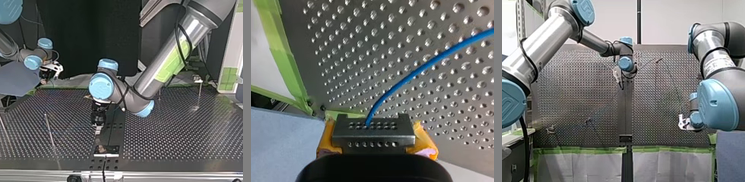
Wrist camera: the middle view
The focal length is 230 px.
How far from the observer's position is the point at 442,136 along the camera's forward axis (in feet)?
1.099

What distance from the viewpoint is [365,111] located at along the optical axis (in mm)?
372

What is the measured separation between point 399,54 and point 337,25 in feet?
0.269

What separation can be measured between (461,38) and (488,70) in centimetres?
4.6

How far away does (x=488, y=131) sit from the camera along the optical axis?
11.47 inches

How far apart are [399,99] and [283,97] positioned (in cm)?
26.9

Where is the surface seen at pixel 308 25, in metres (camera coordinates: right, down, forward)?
(-0.081, -0.084, 0.295)

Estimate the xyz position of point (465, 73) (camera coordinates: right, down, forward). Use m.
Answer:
(0.099, -0.019, 0.247)

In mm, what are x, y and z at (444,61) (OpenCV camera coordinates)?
(78, -32, 250)

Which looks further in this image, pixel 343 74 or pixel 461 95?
pixel 343 74

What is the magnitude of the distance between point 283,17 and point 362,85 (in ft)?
0.453

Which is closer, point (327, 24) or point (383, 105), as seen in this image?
point (327, 24)

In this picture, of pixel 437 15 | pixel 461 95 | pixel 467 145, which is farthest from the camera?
pixel 467 145

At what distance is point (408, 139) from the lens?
11.2 centimetres

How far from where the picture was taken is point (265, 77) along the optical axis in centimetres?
43.7

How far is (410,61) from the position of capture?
0.266m

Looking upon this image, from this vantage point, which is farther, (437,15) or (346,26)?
(346,26)

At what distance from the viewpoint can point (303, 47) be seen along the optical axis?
32.7 cm

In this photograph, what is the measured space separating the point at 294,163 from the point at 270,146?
72 mm

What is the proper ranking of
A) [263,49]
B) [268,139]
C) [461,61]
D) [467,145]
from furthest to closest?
[268,139], [263,49], [467,145], [461,61]

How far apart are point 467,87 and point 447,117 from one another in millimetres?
61

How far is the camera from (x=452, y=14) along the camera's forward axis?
0.211 m

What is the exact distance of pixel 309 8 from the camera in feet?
0.901
